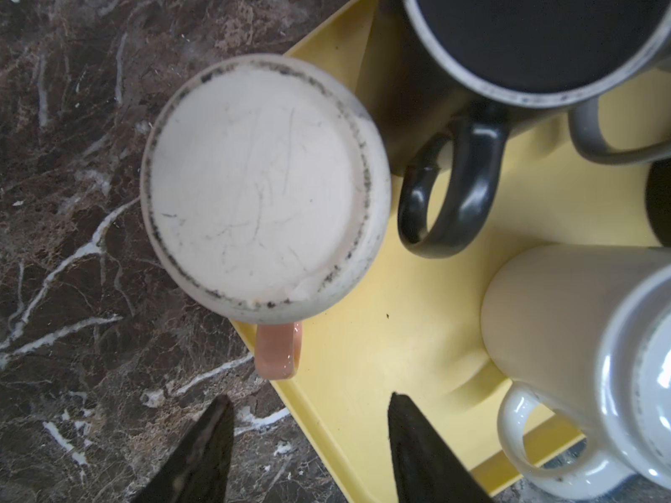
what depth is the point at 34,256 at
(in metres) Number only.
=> 0.171
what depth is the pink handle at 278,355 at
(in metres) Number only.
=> 0.124
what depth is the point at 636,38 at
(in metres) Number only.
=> 0.083
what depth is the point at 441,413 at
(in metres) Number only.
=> 0.186
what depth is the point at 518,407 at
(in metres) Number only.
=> 0.165
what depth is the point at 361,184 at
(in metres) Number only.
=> 0.083
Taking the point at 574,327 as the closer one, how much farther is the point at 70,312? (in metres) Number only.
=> 0.053
